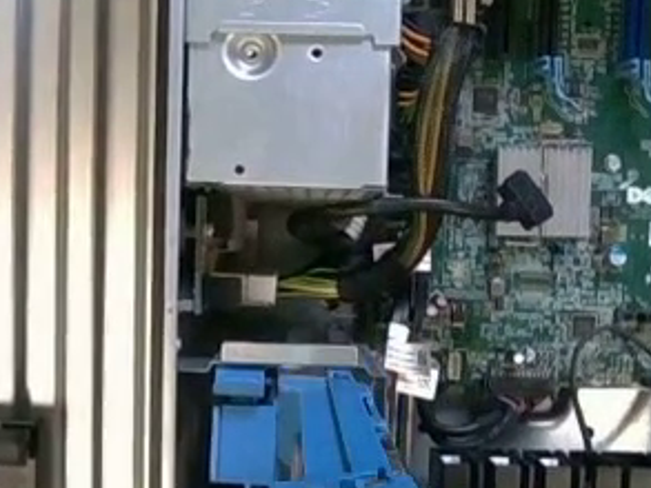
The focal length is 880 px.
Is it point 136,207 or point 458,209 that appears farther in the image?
point 136,207

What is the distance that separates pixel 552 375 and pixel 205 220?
211 millimetres

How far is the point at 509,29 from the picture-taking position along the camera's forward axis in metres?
0.419

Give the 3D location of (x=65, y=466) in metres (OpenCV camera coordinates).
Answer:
(-0.134, 0.115, 0.437)

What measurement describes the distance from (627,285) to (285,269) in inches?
6.56

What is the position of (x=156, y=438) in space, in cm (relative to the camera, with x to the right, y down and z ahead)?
(-8.6, 9.9, 43.5)

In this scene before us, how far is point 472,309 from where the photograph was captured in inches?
16.86

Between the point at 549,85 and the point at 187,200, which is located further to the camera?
the point at 549,85

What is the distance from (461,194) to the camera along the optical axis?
0.427m

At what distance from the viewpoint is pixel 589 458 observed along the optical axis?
36.8cm

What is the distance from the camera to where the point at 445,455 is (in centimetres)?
36.1

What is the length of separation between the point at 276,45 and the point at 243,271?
11.3 cm

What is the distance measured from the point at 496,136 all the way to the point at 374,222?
0.235 feet

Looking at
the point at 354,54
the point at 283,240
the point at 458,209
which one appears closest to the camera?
the point at 354,54

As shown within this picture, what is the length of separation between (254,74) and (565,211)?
0.200 metres

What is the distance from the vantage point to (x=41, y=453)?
0.438 meters

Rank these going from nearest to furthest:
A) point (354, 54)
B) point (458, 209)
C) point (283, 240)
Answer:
point (354, 54), point (458, 209), point (283, 240)

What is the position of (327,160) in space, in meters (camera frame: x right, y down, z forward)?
(0.000, -0.026, 0.276)

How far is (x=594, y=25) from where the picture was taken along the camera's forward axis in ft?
1.407

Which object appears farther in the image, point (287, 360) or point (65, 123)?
point (65, 123)

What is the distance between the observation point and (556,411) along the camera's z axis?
0.437 metres

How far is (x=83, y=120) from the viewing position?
44.0 cm

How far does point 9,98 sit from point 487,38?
0.237 m
